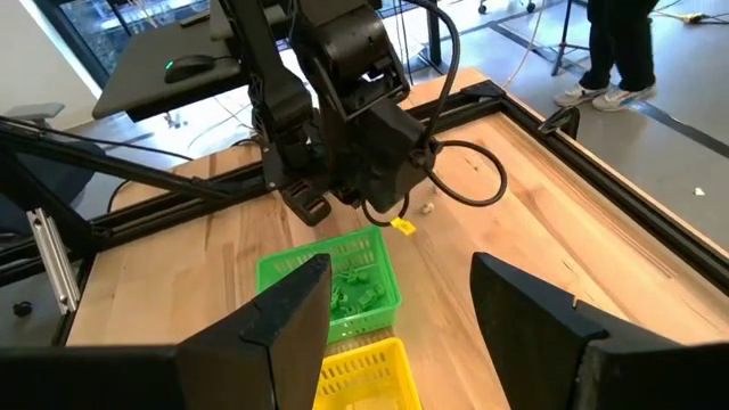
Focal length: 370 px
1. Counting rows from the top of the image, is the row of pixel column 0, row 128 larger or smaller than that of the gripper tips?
smaller
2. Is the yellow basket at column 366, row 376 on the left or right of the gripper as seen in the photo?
left
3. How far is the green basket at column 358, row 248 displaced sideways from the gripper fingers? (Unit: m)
0.028 m to the left
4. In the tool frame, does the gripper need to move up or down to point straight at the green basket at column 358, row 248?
down
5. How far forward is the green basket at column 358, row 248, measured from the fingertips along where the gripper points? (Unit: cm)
approximately 30.6 cm
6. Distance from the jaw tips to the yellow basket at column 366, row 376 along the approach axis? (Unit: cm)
approximately 17.8 cm
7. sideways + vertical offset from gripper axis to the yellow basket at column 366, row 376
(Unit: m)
0.016 m to the left, 0.224 m down
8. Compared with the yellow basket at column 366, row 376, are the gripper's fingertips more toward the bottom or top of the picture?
top
